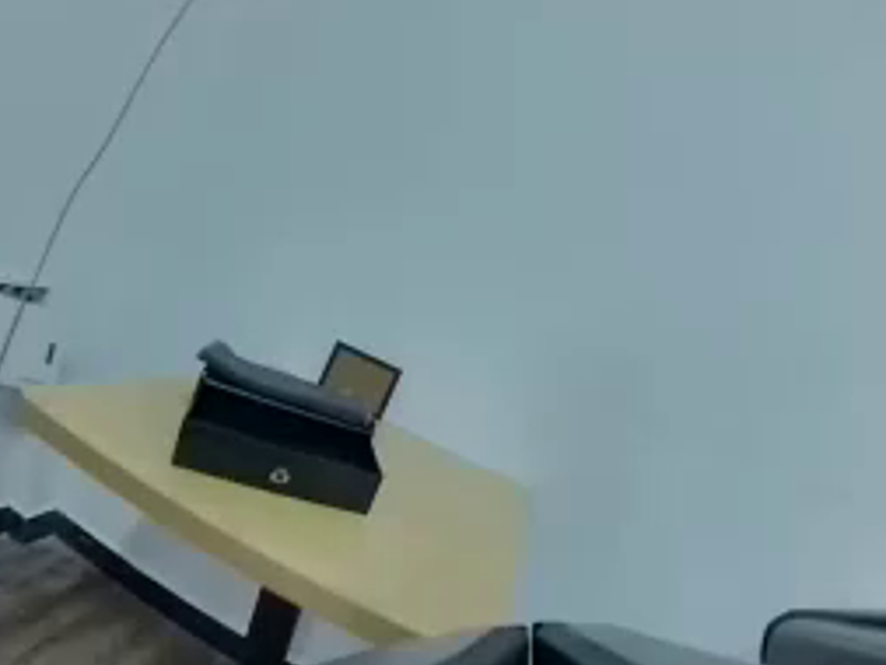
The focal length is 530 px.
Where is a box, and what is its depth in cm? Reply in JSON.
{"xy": [253, 442], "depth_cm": 53.4}
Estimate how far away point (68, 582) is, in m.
1.008
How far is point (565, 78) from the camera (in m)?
1.002
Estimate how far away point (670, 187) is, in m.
0.997
